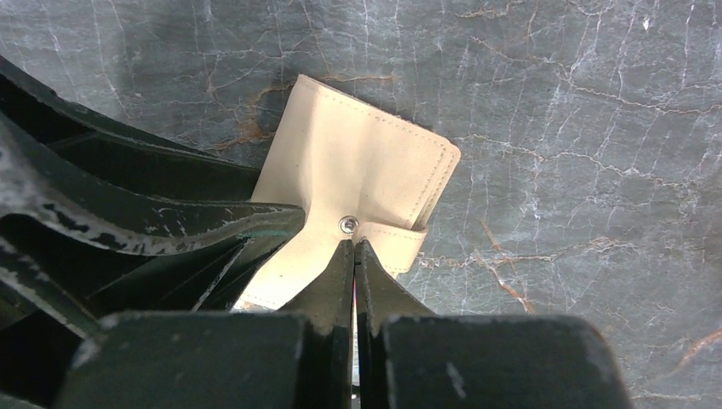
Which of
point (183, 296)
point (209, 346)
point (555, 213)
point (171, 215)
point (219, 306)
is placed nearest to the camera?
point (209, 346)

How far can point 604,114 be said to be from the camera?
17.4cm

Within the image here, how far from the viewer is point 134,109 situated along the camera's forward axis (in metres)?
0.159

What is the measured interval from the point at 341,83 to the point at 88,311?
0.125 metres

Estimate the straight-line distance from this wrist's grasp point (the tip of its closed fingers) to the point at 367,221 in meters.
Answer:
0.019

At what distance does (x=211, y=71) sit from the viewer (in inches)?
6.15

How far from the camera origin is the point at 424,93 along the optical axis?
165mm

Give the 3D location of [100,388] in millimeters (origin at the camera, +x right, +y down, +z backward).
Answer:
(-22, 15, -30)

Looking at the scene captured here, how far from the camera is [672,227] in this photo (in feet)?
0.651

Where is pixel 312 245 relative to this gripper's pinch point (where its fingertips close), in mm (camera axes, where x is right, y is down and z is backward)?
(-20, 2, -20)

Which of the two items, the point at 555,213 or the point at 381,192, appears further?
the point at 555,213

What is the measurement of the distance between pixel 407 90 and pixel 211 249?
0.348ft

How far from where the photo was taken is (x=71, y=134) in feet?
0.308

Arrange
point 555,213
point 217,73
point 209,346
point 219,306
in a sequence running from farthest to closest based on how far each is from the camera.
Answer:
point 555,213, point 217,73, point 219,306, point 209,346

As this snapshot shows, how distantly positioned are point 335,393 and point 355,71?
0.134 meters

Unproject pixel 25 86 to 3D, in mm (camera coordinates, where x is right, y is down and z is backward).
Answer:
(-78, -28, -86)

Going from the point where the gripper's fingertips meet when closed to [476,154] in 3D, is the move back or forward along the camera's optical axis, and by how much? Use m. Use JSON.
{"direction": "forward", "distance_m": 0.027}

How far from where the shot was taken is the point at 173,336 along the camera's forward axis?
1.30 inches

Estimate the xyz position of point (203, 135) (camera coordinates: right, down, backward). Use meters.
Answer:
(-0.070, -0.031, -0.165)

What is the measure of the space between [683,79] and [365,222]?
0.535 ft

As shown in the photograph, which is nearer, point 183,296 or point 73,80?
point 183,296

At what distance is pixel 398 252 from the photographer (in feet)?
0.552

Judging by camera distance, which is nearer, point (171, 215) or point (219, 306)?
point (171, 215)

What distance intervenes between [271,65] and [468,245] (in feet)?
0.428

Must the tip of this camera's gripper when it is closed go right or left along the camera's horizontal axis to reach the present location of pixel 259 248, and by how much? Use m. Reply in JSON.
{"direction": "left", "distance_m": 0.036}

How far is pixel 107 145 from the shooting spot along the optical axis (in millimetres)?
101
